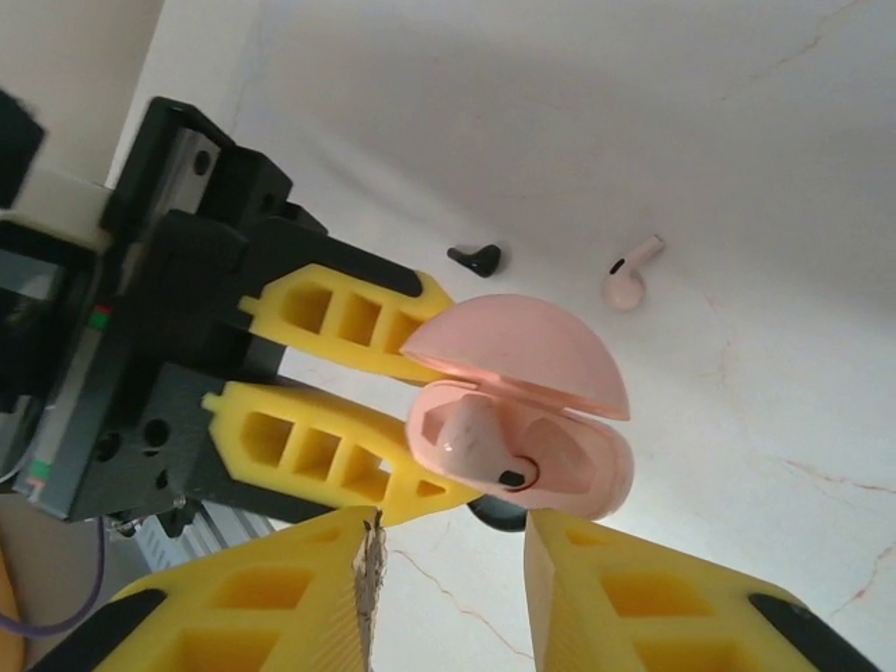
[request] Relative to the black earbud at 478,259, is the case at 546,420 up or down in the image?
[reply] Down
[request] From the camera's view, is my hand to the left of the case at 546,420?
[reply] Yes
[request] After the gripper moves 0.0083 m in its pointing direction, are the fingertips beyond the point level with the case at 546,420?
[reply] No
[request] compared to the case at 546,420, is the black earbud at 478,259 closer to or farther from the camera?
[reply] Farther
